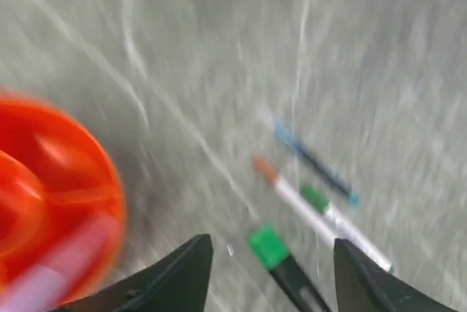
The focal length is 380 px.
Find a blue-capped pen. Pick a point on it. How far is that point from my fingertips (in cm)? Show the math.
Where the fingertips would meet: at (272, 245), depth ≈ 14.9 cm
Blue-capped pen: at (283, 132), depth ≈ 39.1 cm
Ahead = object depth − fingertip depth = 39.1 − 14.9 = 24.2 cm
Right of the fingertips ≈ 0.2 cm
Down from the fingertips ≈ -8.5 cm
Distance = √(ahead² + right² + down²) = √(24.2² + 0.2² + (-8.5)²) = 25.7 cm
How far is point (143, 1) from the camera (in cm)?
38.2
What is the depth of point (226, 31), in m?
0.400
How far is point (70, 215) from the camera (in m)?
0.262
